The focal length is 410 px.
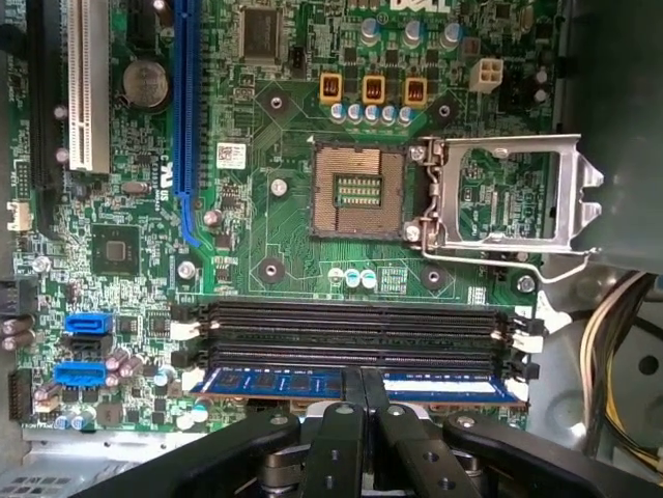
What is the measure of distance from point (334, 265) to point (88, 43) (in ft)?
0.45

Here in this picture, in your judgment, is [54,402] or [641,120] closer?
[641,120]

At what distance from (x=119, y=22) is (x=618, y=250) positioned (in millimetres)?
225

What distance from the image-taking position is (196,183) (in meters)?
0.18

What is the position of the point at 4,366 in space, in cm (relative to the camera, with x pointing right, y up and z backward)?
(-15.2, -5.2, -18.8)

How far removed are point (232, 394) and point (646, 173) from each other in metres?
0.18

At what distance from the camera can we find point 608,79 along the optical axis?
0.530ft

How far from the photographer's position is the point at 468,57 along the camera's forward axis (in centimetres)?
17.9

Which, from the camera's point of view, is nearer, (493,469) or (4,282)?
(493,469)

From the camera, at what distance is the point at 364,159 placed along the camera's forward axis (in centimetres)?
18.4

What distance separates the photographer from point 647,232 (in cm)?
13.9

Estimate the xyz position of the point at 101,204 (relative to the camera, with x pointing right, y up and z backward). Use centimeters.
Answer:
(-10.6, 2.2, -18.6)

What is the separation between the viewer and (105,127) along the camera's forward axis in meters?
0.18

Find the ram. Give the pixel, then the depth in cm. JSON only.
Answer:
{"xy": [323, 383], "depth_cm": 18.0}

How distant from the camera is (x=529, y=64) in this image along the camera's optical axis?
0.18 metres

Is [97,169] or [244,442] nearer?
[244,442]

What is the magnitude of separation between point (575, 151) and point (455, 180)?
4.7 centimetres

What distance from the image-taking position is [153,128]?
0.18 metres
